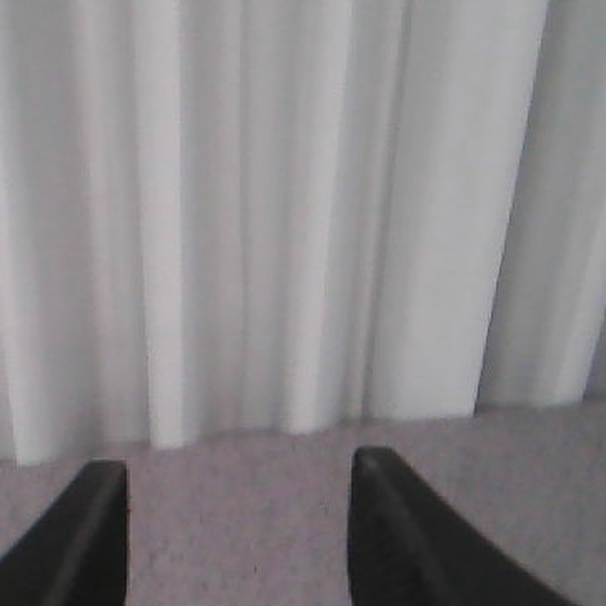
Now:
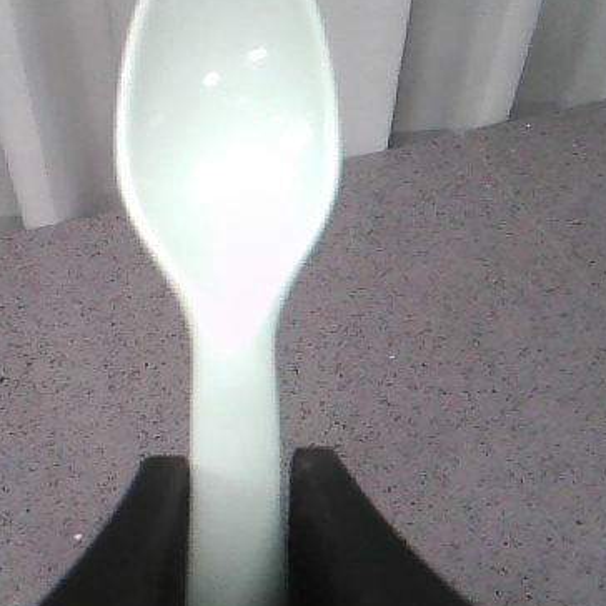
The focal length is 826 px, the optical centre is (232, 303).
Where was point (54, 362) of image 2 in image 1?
[174, 558]
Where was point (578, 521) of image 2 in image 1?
out of view
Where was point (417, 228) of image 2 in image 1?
[501, 482]
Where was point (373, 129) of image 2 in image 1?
[460, 399]
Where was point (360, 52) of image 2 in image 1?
[452, 329]
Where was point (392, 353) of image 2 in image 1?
hidden
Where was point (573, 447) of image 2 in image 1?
out of view
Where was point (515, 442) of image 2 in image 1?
out of view
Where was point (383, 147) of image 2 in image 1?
[470, 414]
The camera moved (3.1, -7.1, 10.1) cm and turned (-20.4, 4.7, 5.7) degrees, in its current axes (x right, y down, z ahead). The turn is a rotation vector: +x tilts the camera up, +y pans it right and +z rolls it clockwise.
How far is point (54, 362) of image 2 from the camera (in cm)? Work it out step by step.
Match in image 1: (174, 558)
Lens distortion: small
Without the rotation = (174, 558) rotated by (20.4, -4.7, -5.7) degrees = (119, 265)
Shift in y = 265 - 362 = -97 px
Pixels from centre = 265 - 303 = -38 px
Depth = (focal length · move down - pixels from centre · move ahead) / shift = (826 · (-7.1) - (-38) · 10.1) / (-97) = (-5864.6 - (-383.8)) / (-97) = -5480.8 / (-97) = 56.5 cm
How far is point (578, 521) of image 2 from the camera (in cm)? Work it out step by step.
Match in image 1: out of view, so can't triangulate
Depth ≈ 47.5 cm
